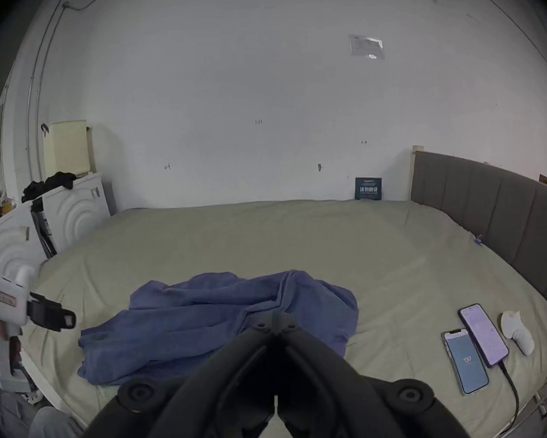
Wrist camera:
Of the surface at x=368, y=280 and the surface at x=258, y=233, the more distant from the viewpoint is the surface at x=258, y=233.
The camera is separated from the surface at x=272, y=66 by 35.4 in.
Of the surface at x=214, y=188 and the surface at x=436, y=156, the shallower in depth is the surface at x=436, y=156.
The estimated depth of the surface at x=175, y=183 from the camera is 47.0 in.
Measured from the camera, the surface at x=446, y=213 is 25.6 in away.
